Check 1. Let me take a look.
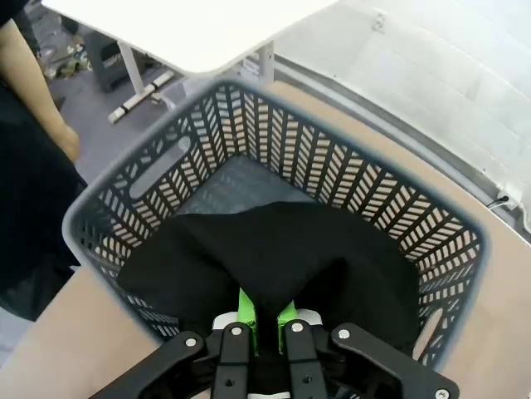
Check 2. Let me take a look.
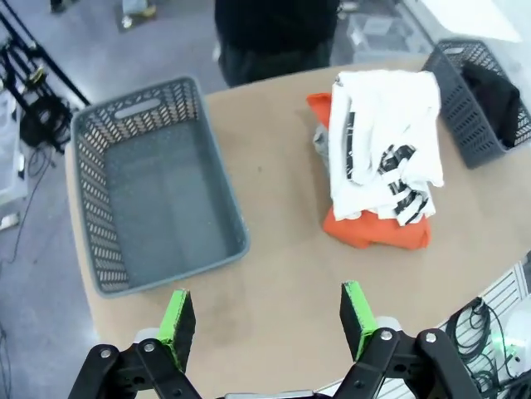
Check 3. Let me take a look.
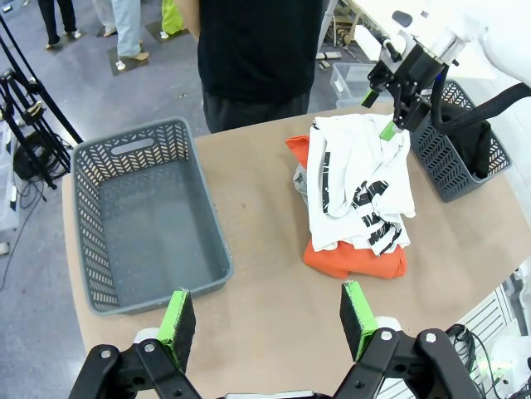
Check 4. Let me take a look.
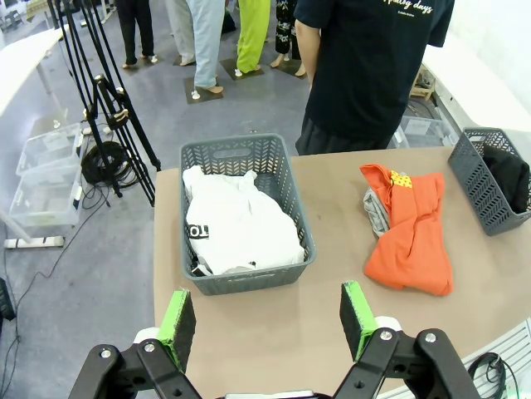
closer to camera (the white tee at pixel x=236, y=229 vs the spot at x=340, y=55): the white tee at pixel x=236, y=229
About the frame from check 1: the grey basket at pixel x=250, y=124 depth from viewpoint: 32.4 cm
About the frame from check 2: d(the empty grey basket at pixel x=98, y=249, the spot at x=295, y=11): 66.8 cm
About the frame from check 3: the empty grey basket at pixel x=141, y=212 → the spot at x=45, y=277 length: 119.0 cm
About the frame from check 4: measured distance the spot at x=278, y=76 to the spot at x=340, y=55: 186.9 cm
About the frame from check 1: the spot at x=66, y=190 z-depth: 49.4 cm
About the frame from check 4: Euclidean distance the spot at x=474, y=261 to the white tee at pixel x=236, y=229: 59.9 cm
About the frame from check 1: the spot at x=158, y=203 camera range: 31.2 cm
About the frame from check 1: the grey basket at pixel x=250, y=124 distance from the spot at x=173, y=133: 9.0 cm
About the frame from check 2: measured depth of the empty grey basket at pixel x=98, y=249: 39.3 cm
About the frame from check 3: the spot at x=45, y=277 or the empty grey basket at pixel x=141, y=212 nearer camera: the empty grey basket at pixel x=141, y=212
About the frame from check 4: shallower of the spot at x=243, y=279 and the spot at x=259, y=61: the spot at x=243, y=279
